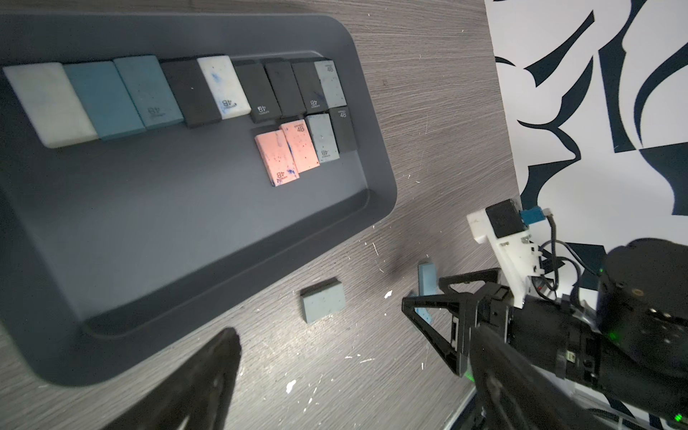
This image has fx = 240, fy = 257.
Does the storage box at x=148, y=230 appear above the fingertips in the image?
Yes.
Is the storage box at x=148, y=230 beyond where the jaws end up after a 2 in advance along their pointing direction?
Yes.
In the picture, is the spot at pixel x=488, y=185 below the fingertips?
No.
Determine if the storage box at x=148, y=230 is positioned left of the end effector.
Yes.
